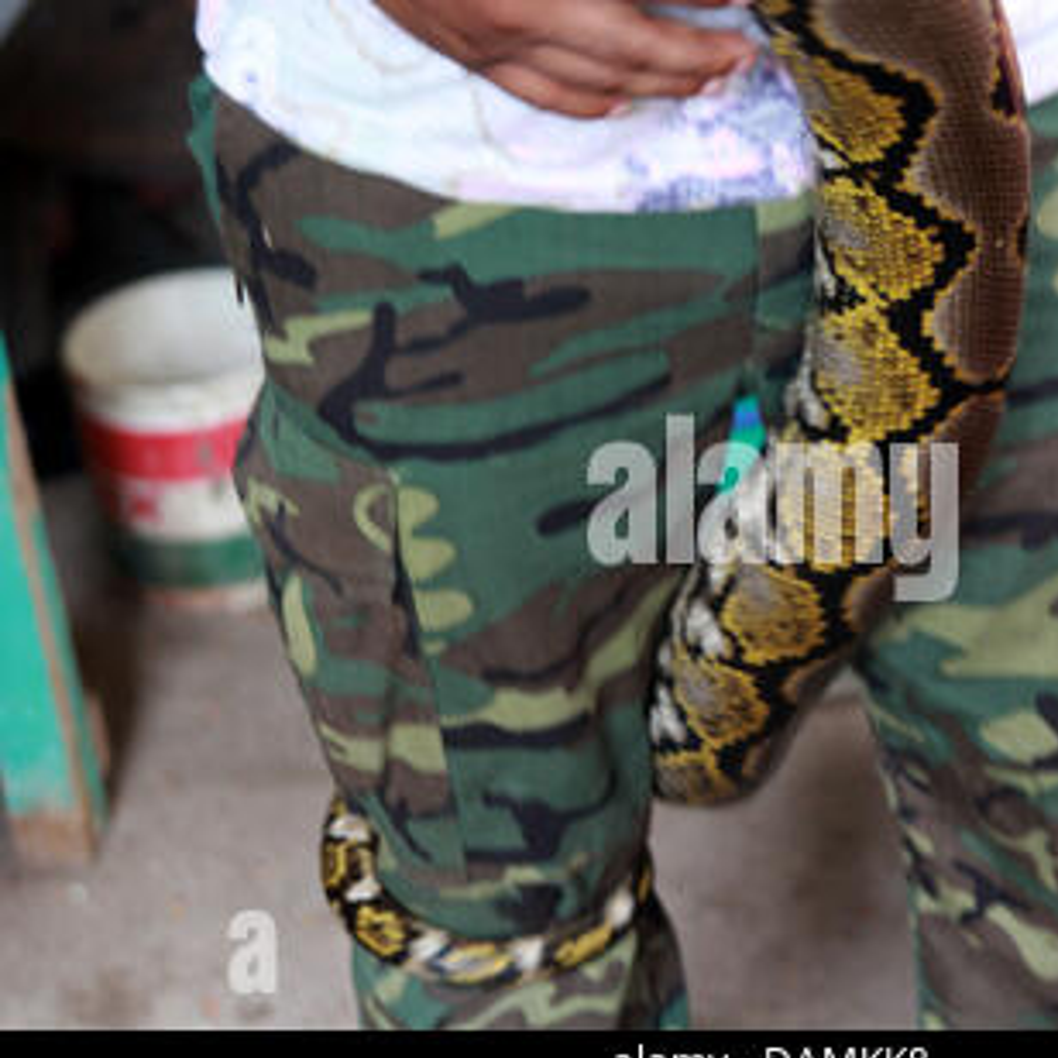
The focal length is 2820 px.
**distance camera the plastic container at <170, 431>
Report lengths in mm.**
2780 millimeters, roughly.

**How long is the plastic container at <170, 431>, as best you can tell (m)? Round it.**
Around 0.33 meters long.

